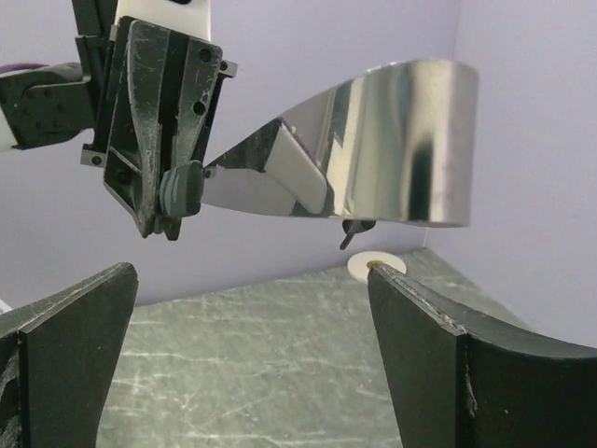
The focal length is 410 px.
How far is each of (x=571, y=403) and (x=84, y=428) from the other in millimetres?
112

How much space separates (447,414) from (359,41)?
74.4cm

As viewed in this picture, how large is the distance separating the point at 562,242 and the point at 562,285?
0.223 ft

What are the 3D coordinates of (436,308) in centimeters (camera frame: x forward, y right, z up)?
(10.3, 3.4, -2.1)

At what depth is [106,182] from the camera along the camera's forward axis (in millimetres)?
242

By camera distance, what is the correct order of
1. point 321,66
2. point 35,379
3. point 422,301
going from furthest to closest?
point 321,66
point 422,301
point 35,379

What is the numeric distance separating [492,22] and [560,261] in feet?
1.37

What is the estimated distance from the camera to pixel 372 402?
1.904 ft

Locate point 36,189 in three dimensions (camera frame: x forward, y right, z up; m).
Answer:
(0.645, -0.441, 0.057)

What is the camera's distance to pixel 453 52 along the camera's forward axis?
0.81 metres

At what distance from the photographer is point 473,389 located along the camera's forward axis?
0.264 ft

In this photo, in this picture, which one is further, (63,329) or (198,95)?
(198,95)

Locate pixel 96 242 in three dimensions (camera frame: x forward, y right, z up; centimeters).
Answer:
(71.8, -37.3, -3.3)

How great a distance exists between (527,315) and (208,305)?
0.57m

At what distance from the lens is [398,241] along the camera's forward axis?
958 mm

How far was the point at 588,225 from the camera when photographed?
0.61 metres

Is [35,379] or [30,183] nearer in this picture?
[35,379]

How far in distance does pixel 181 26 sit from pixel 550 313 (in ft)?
2.32

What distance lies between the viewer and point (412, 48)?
770 mm

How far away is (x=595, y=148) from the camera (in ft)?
1.93

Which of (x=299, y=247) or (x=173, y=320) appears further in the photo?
(x=299, y=247)

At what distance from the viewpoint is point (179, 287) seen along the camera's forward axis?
807mm

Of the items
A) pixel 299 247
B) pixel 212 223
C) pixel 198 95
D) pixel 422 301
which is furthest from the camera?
pixel 299 247
